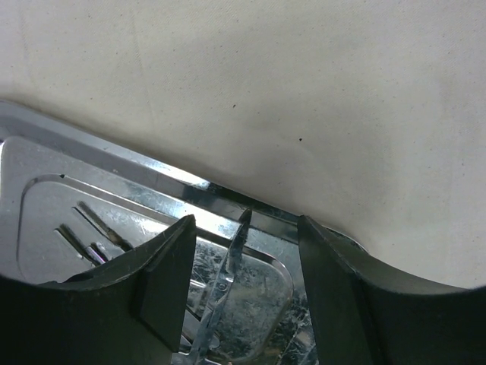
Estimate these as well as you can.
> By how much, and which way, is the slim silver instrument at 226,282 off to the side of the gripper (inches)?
Left 0.5 inches
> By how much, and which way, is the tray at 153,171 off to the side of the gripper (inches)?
Left 2.0 inches
